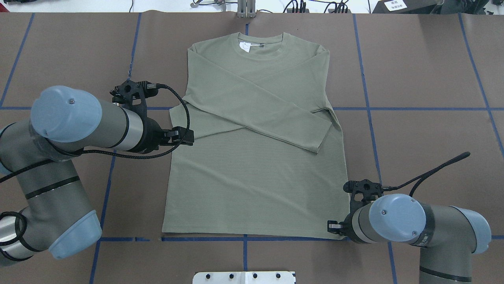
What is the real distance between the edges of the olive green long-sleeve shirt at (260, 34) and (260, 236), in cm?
69.2
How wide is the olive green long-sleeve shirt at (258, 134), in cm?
53.5
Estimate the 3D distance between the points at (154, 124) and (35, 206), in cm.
22.4
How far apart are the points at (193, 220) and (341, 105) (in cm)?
58.3
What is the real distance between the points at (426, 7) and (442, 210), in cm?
99.3
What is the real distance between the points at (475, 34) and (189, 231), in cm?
121.7
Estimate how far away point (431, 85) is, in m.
0.938
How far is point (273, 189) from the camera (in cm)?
80.4
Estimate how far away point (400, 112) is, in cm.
89.8
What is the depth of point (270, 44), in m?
0.981
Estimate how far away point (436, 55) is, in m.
0.981
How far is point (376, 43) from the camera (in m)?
0.993
